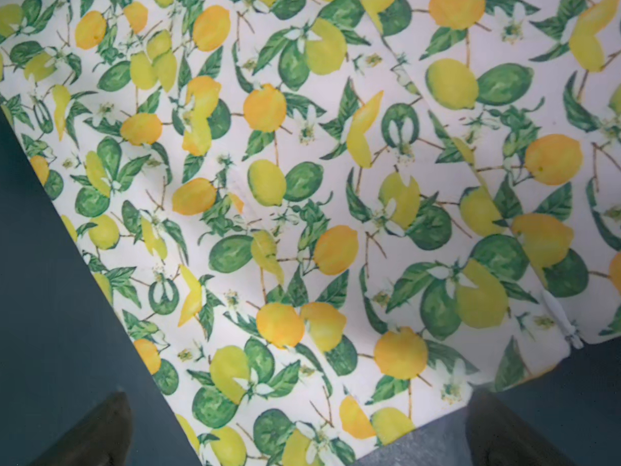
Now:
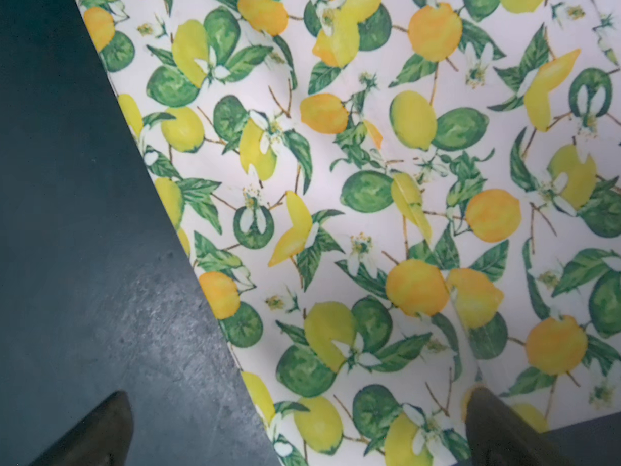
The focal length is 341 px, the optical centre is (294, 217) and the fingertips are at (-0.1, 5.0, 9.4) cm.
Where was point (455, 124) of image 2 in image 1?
[299, 177]
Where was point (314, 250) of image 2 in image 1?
[208, 307]
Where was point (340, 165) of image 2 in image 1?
[205, 238]
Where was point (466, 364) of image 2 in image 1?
[333, 381]
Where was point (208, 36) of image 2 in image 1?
[102, 161]
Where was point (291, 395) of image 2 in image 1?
[205, 428]
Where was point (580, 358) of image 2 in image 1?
[425, 361]
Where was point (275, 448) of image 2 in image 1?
out of view
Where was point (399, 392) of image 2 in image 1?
[291, 413]
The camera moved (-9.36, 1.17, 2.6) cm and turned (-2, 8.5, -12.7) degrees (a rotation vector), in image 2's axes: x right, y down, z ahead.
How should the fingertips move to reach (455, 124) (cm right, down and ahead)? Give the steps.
Same point in image 1: (299, 177)
Lens distortion: small
Without the rotation = (299, 177) rotated by (2, -8.5, 12.7) degrees = (259, 161)
Shift in x = 259 − 455 = -196 px
Pixels from centre = 259 − 294 = -35 px
Depth = (focal length × move right − pixels from centre × move ahead) / shift = (341 × (-9.36) − (-35) × 2.6) / (-196) = (-3191.76 − (-91)) / (-196) = -3100.76 / (-196) = 15.8 cm
Right of the camera ≈ 7.5 cm
Down from the camera ≈ -4.0 cm
Offset = (right, down, depth) − fingertips = (7.5, -4.0, 15.8) − (-0.1, 5.0, 9.4) = (7.6, -9.0, 6.4) cm
Between the fingers? no
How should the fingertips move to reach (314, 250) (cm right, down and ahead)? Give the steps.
Same point in image 1: (208, 307)
Lens distortion: small
Without the rotation = (208, 307) rotated by (2, -8.5, 12.7) degrees = (135, 271)
Shift in x = 135 − 314 = -179 px
Pixels from centre = 135 − 294 = -159 px
Depth = (focal length × move right − pixels from centre × move ahead) / shift = (341 × (-9.36) − (-159) × 2.6) / (-179) = (-3191.76 − (-413.4)) / (-179) = -2778.36 / (-179) = 15.5 cm
Right of the camera = (x − centre x) × depth / focal length = (314 − 294) × 15.5 / 341 = 0.9 cm
Down from the camera = (y − centre y) × depth / focal length = (250 − 217) × 15.5 / 341 = 1.5 cm
Offset = (right, down, depth) − fingertips = (0.9, 1.5, 15.5) − (-0.1, 5.0, 9.4) = (1.0, -3.5, 6.1) cm
Between the fingers? no
